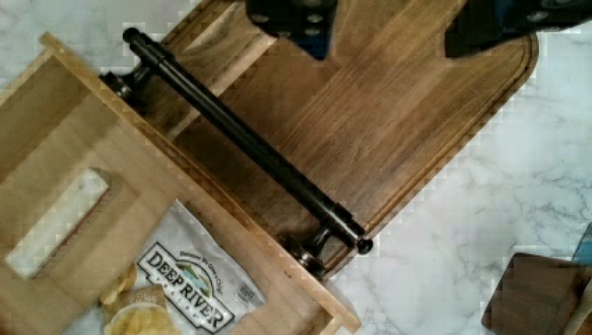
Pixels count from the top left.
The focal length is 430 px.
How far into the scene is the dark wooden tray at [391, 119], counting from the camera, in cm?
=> approximately 46.0 centimeters
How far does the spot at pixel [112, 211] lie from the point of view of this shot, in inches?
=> approximately 17.3 inches
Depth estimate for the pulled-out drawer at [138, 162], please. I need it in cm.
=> approximately 44.5 centimeters
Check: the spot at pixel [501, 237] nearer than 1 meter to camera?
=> yes
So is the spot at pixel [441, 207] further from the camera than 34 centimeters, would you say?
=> yes
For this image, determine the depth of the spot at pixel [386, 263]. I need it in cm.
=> approximately 45.3 centimeters
